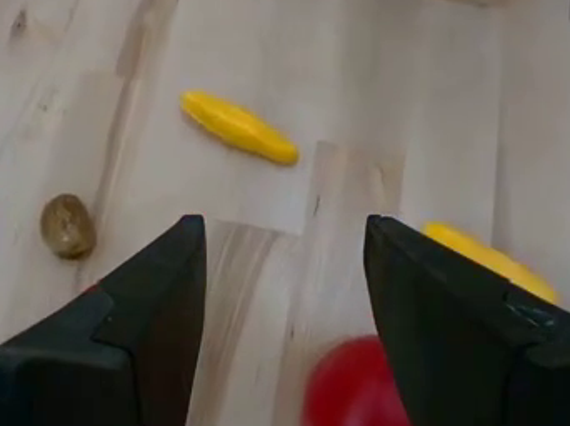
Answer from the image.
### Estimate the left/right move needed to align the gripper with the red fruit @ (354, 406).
Looks like 0.030 meters right.

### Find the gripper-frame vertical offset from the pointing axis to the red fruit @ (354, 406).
Move 0.094 meters down.

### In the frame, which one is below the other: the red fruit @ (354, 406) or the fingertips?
The red fruit @ (354, 406) appears below the fingertips in the frame.

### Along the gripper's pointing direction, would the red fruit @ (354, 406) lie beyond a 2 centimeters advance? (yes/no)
yes

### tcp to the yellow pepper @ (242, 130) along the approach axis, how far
About 0.147 meters, forward only.

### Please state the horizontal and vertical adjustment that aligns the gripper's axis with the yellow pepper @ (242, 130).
It's 0.009 meters left and 0.027 meters down.

